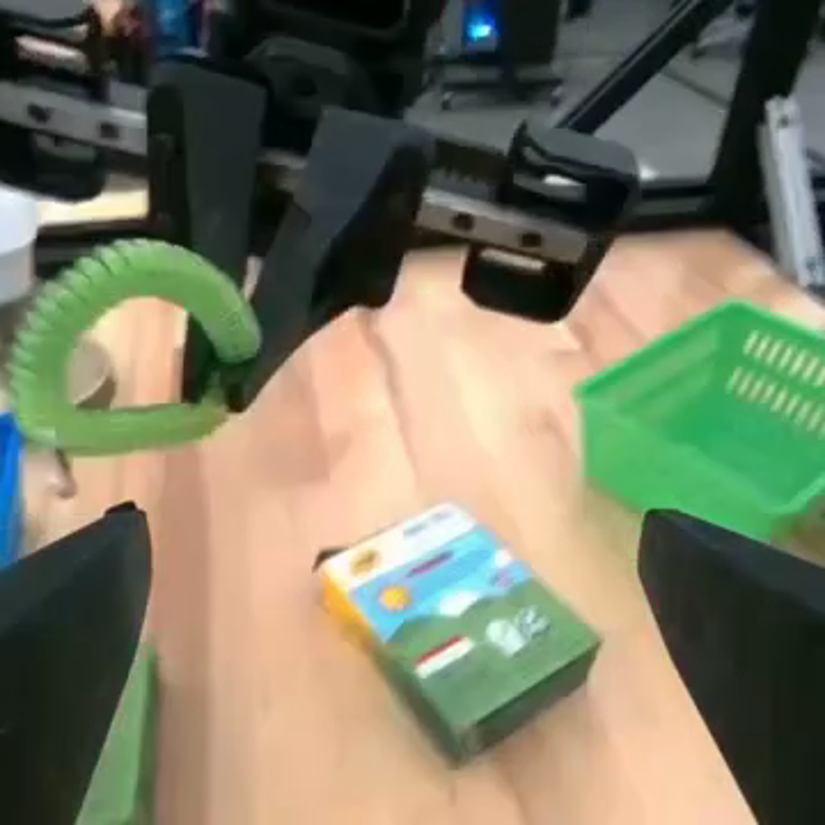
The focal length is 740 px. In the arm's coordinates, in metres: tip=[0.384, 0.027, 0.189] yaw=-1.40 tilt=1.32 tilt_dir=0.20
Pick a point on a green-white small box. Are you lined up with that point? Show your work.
Green-white small box: pixel (461, 624)
Going straight down, the gripper lands: below the picture
Gap right in the picture ~ 0.025 m
Gap up in the picture ~ 0.120 m
Picture right, in the arm's axes = (cos(yaw), sin(yaw)) = (cos(-1.40), sin(-1.40)) = (0.170, -0.985)
Picture up, in the arm's axes = (-sin(yaw), cos(yaw)) = (0.985, 0.170)
Move = gap right * picture right + gap up * picture up = 0.025 * (0.170, -0.985) + 0.120 * (0.985, 0.170) = (0.122, -0.004) m
Goal = tip + move = (0.384, 0.027) + (0.122, -0.004) = (0.506, 0.023) m
Distance to move = sqrt(0.122**2 + (-0.004)**2) = 0.122 m
Lined up (within 0.02 m)? 0.122 >= 0.02, so no
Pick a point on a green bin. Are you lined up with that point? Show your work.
Green bin: pixel (755, 413)
Going straight down, the gripper lands: below the picture
Gap right in the picture ~ 0.217 m
Gap up in the picture ~ 0.279 m
Picture right, in the arm's axes = (cos(yaw), sin(yaw)) = (cos(-1.40), sin(-1.40)) = (0.170, -0.985)
Picture up, in the arm's axes = (-sin(yaw), cos(yaw)) = (0.985, 0.170)
Move = gap right * picture right + gap up * picture up = 0.217 * (0.170, -0.985) + 0.279 * (0.985, 0.170) = (0.312, -0.166) m
Goal = tip + move = (0.384, 0.027) + (0.312, -0.166) = (0.696, -0.139) m
Distance to move = sqrt(0.312**2 + (-0.166)**2) = 0.353 m
Lined up (within 0.02 m)? 0.353 >= 0.02, so no
